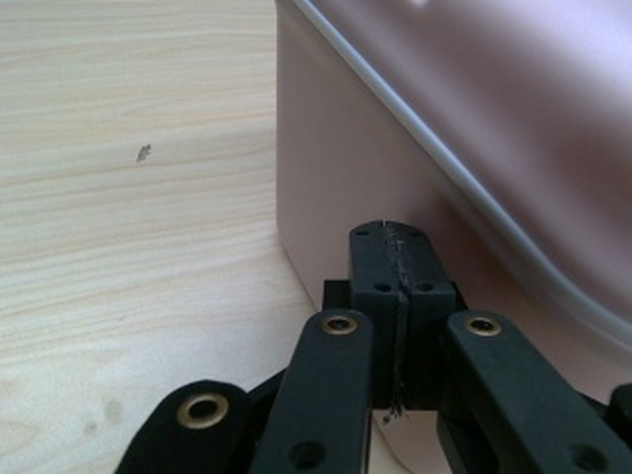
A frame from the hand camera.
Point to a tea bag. I don't see the tea bag anywhere in the frame.
Depth check: which is nearer the camera, the spot at pixel <22, 218> or the box at <344, 166>? Use a full sentence. Measured from the camera, the closer of the spot at pixel <22, 218> and the box at <344, 166> is the box at <344, 166>.
